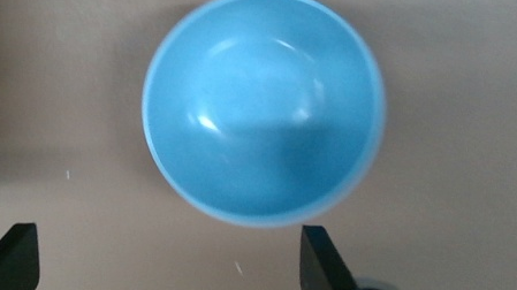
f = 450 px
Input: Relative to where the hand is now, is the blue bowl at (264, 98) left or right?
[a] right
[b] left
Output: [a] right
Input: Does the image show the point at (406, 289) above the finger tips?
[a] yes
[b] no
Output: [b] no
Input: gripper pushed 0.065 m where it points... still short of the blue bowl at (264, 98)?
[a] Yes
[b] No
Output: [a] Yes
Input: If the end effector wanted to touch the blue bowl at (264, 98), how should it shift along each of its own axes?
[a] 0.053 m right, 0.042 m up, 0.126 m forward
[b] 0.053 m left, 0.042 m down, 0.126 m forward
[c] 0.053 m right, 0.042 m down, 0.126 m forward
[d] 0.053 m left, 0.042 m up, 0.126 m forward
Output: [a] 0.053 m right, 0.042 m up, 0.126 m forward
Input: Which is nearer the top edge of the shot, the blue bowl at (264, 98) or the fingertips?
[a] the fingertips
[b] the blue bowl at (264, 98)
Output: [b] the blue bowl at (264, 98)
